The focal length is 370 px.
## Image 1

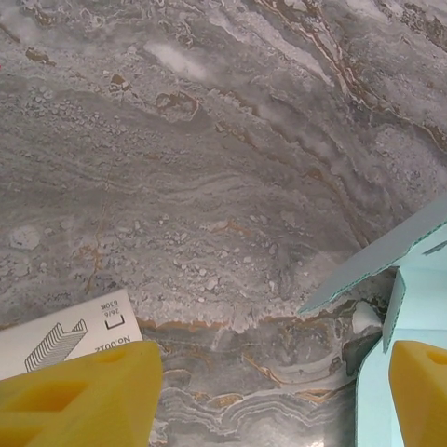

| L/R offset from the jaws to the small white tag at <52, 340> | left: 83 mm |
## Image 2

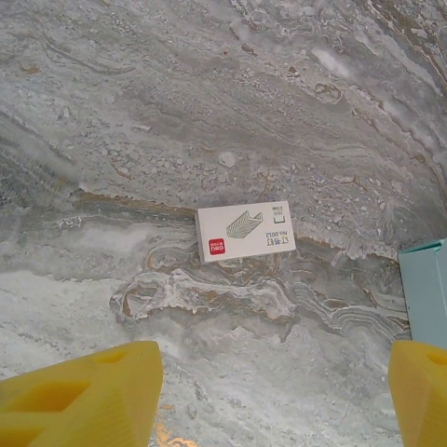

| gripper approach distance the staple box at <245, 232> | 118 mm |
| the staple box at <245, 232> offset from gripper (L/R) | left: 17 mm |
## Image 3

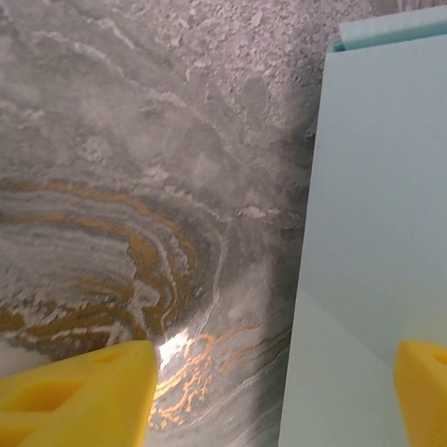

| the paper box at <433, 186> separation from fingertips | 61 mm |
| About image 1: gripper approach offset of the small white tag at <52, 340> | 34 mm |
